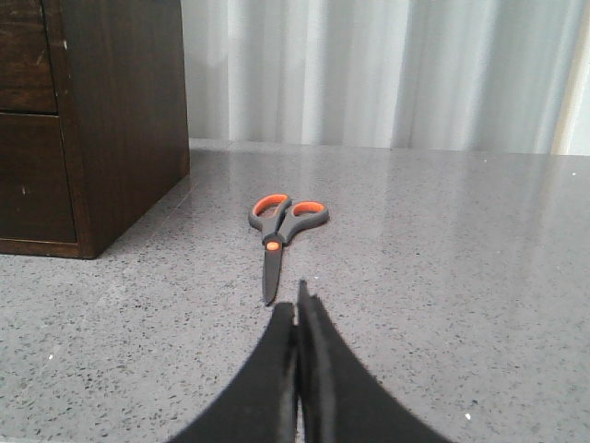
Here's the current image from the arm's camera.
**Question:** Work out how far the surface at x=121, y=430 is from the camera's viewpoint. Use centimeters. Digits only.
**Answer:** 21.0

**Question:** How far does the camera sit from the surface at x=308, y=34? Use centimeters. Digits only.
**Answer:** 71.2

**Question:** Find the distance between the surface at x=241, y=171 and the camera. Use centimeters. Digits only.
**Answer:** 61.2

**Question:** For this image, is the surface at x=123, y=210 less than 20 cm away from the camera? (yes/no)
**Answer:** no

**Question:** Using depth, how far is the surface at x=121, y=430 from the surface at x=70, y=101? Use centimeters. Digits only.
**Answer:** 21.7

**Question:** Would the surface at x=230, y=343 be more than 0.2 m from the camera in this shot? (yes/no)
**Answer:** yes

